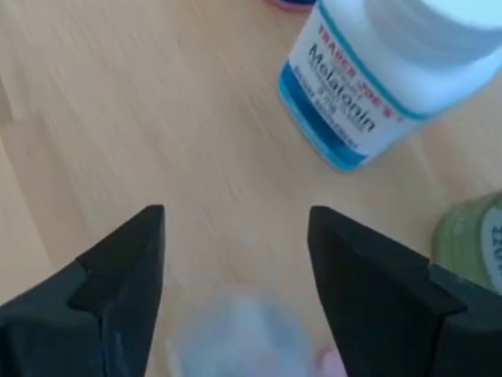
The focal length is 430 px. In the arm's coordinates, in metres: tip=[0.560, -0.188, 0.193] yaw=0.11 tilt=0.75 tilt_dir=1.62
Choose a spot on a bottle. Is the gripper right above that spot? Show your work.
Bottle: pixel (418, 14)
Spot straight below the gripper: (217, 259)
Error right in the image ≈ 0.038 m
Error up in the image ≈ 0.042 m
Image right, in the arm's axes = (cos(yaw), sin(yaw)) = (cos(0.11), sin(0.11)) = (0.994, 0.110)
Image up, in the arm's axes = (-sin(yaw), cos(yaw)) = (-0.110, 0.994)
Move = error right × image right + error up × image up = 0.038 × (0.994, 0.110) + 0.042 × (-0.110, 0.994) = (0.033, 0.046) m
Target = tip + move = (0.560, -0.188) + (0.033, 0.046) = (0.593, -0.142) m
Distance to move = √(0.033² + 0.046²) = 0.057 m
Lined up (within 0.02 m)? 0.057 ≥ 0.02, so no
